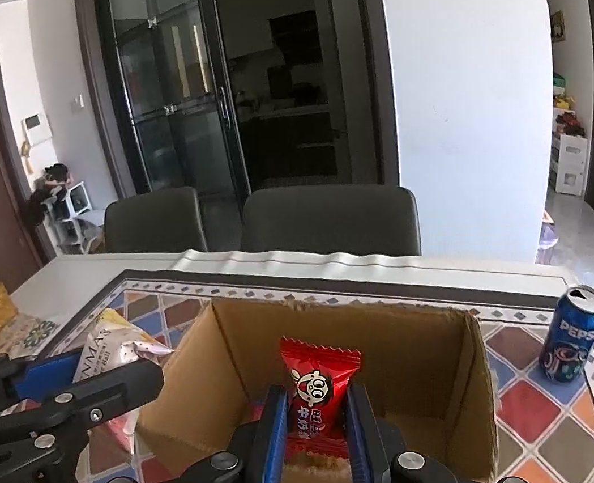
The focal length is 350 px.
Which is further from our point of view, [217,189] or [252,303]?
[217,189]

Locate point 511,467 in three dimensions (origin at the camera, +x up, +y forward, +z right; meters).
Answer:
(-0.206, 0.233, 0.204)

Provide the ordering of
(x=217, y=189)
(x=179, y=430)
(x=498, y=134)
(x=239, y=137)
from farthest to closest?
(x=217, y=189)
(x=239, y=137)
(x=498, y=134)
(x=179, y=430)

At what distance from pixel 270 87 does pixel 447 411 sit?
364.1cm

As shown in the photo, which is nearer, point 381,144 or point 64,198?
point 381,144

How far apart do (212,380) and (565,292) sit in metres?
0.380

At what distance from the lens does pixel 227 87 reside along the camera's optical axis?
1455 millimetres

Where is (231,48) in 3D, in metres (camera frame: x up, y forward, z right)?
(2.072, 3.269, -0.698)

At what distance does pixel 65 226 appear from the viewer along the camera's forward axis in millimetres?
1867

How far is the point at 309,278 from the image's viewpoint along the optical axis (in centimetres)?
59.7

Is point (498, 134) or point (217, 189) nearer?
point (498, 134)

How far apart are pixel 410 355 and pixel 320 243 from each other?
43.2 centimetres

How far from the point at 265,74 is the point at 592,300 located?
366.3cm

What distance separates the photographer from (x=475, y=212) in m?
1.233

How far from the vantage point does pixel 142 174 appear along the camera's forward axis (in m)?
1.848

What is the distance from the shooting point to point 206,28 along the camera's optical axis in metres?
1.337

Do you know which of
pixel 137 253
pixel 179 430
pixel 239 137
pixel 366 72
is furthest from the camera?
pixel 239 137

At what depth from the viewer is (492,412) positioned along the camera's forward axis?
15.6 cm

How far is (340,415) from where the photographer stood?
9.8 centimetres

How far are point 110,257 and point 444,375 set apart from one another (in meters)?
0.877

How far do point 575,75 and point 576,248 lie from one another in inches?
77.21

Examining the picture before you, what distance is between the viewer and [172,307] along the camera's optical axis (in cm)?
58.5

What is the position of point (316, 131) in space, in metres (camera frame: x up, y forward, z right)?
(1.063, 3.260, 0.179)
